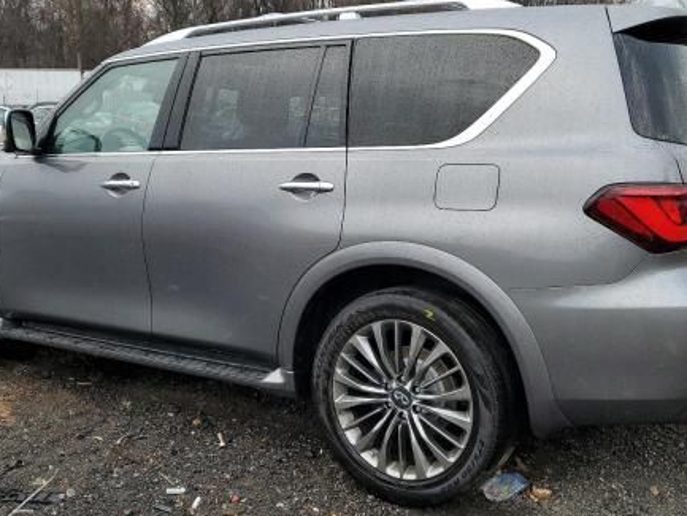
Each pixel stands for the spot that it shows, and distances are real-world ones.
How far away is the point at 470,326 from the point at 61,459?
192 cm

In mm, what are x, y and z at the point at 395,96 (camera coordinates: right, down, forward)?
(206, -636, 3200)

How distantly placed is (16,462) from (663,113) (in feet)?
9.78

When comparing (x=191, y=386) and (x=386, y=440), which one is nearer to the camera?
(x=386, y=440)

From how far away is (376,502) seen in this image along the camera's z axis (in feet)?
10.5

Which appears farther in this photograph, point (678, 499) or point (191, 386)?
point (191, 386)

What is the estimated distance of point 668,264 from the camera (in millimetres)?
2677

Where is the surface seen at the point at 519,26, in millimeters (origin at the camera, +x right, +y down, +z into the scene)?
(653, -859, 3016)

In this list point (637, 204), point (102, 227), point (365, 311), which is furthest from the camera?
point (102, 227)

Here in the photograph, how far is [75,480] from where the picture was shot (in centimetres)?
338

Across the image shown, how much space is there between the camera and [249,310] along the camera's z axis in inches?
135

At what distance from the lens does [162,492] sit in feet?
10.7

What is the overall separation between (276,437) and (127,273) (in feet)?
3.38

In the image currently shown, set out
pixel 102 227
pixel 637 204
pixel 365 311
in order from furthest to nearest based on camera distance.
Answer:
pixel 102 227, pixel 365 311, pixel 637 204

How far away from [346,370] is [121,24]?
68104 mm

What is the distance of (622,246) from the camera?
266cm

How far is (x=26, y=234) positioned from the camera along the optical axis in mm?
4172

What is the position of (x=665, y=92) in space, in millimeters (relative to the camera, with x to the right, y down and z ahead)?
(1148, -588, 2899)

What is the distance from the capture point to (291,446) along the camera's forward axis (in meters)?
3.70

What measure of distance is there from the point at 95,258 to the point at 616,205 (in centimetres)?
243

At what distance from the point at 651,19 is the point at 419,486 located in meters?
1.92

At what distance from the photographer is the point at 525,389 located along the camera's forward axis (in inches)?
112

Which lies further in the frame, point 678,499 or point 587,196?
point 678,499
